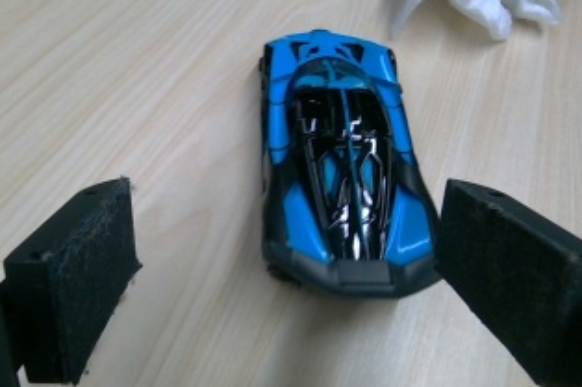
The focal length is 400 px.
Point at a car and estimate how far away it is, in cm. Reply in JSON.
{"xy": [349, 210], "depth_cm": 14.6}
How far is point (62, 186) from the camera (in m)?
0.19
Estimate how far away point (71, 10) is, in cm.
25.4
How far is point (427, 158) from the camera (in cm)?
19.6
